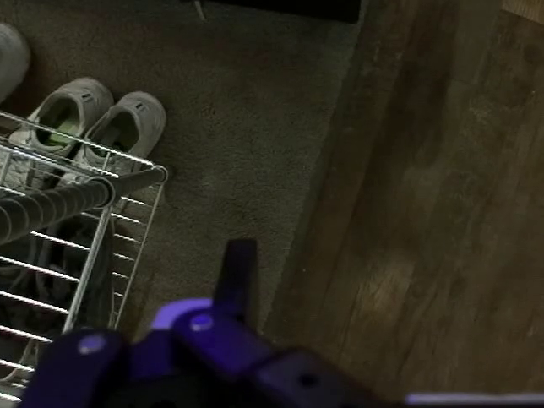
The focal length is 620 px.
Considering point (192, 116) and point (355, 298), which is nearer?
point (192, 116)

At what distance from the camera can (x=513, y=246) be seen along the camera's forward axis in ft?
3.177

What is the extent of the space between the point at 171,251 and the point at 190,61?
17.7 centimetres

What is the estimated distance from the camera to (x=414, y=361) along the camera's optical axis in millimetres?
990

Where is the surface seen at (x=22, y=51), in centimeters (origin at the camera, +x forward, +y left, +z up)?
(55.6, 21.6, 13.3)

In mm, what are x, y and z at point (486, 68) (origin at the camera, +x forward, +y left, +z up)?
(928, -329, 207)

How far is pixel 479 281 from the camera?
38.38 inches

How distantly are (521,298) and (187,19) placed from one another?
2.337 ft

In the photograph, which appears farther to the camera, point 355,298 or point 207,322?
point 355,298

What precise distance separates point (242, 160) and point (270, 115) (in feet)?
0.164

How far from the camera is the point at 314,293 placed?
96.2cm

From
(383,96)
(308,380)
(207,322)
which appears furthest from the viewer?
(383,96)

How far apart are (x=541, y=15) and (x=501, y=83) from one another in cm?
11.8

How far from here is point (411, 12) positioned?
2.998ft

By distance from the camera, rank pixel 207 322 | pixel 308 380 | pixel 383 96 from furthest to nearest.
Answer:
1. pixel 383 96
2. pixel 207 322
3. pixel 308 380

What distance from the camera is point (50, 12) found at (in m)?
0.564

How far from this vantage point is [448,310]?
98.0cm

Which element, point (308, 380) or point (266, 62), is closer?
point (308, 380)

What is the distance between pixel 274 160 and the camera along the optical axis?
0.586 m

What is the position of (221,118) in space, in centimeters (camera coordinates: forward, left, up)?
(58.0, 4.6, 7.9)

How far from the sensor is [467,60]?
0.925 meters

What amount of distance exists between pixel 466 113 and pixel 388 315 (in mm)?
339
